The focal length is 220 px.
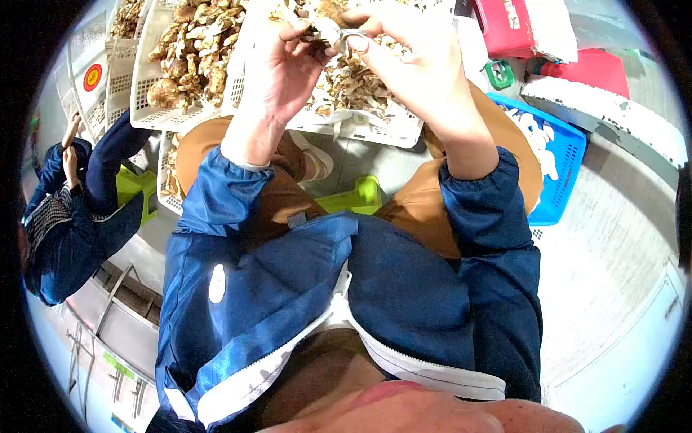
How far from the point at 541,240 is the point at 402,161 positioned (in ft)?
2.425

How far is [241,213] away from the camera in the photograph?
0.252m

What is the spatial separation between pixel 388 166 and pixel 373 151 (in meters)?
0.087

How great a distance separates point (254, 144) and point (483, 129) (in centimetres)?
23.3

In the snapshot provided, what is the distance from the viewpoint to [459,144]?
0.574ft

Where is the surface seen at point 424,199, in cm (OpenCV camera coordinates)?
(11.6, -3.1, 37.5)

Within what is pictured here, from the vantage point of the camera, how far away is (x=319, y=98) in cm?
38.8

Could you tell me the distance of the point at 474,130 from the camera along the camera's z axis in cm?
16.4

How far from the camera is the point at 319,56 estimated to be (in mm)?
203

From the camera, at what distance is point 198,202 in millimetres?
227

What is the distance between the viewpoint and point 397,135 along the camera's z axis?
0.413m

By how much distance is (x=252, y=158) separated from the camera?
0.728 feet

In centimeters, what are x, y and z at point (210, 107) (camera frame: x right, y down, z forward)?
(-41.5, -30.8, 46.3)

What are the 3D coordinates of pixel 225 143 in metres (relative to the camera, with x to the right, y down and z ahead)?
(-0.151, -0.085, 0.209)

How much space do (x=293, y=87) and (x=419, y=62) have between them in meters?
0.139

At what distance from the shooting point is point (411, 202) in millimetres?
399
